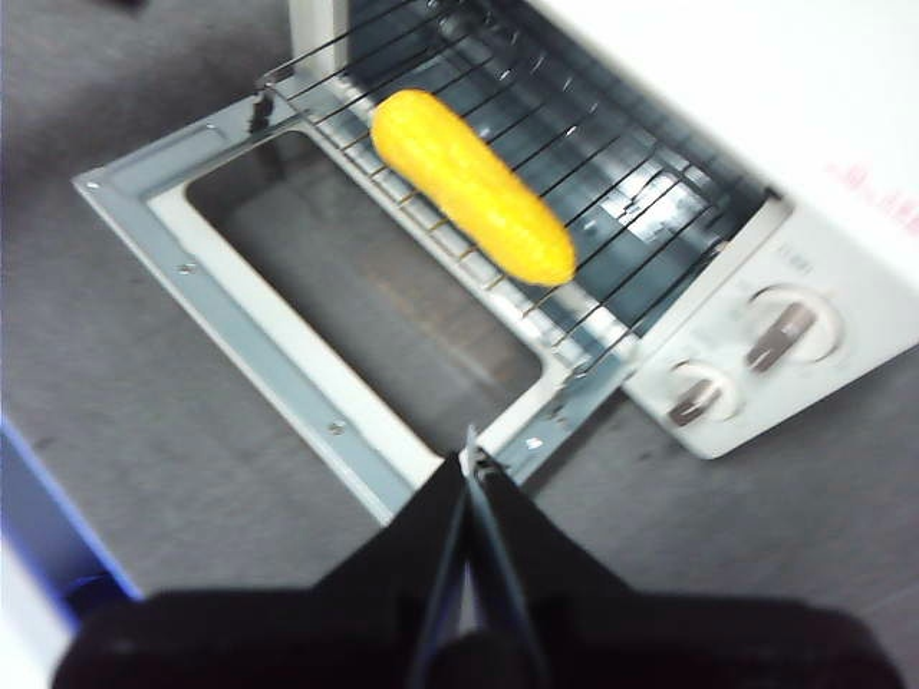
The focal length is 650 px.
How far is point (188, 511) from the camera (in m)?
0.337
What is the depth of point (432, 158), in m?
0.326
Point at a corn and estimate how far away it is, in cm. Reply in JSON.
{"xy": [422, 139], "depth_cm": 32.6}
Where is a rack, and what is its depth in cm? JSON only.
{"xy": [649, 201], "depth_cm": 45.8}
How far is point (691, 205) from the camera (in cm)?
46.7
